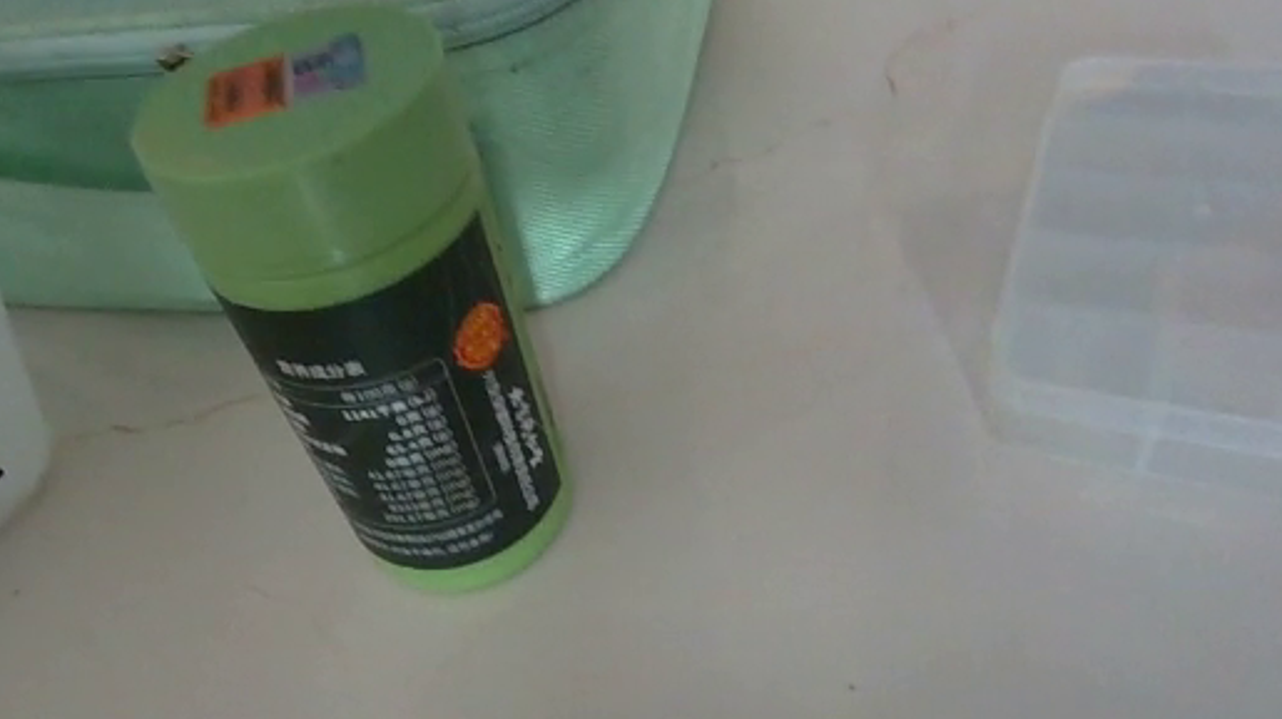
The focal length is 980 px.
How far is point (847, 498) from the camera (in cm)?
20.7
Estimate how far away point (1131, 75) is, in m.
0.27
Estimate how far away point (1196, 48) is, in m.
0.29
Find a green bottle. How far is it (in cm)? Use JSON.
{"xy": [309, 157], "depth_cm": 13.3}
